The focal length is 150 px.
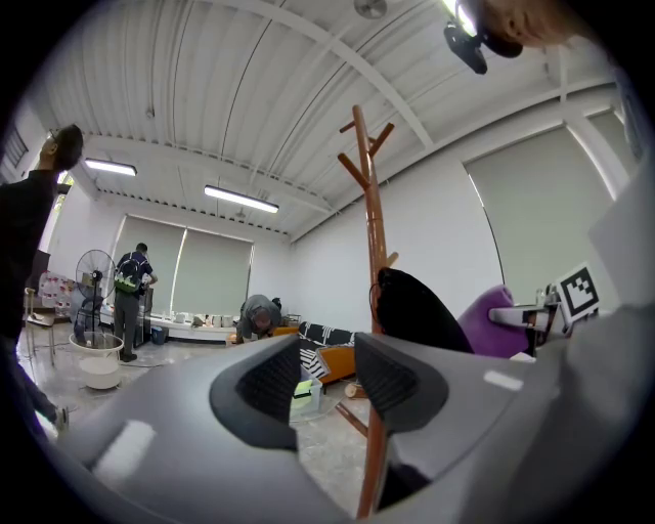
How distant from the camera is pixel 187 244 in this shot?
107.79 inches

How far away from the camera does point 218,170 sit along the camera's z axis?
1.653 meters

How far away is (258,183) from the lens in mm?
1988

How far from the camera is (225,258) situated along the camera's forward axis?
3.212 meters

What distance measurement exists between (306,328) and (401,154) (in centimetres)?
325.7

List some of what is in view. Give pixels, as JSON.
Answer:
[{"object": "pole", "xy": [374, 307]}]

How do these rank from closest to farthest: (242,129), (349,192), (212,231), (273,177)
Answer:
(242,129), (273,177), (349,192), (212,231)

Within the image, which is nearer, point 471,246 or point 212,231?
point 471,246

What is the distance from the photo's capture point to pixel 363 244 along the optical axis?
2228 mm

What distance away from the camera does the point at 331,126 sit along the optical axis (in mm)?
1388

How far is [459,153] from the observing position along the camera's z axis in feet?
4.123

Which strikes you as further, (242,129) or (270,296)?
(270,296)

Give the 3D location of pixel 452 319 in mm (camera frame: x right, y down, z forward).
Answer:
(163, 78, 167)

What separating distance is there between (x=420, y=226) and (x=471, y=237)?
1.856 ft

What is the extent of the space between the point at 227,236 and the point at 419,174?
155.66 inches

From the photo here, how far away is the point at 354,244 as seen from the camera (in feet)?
7.774

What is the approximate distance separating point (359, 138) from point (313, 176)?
204.7 cm

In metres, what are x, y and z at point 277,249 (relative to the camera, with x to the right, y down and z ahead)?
(-1.387, -0.316, 3.940)
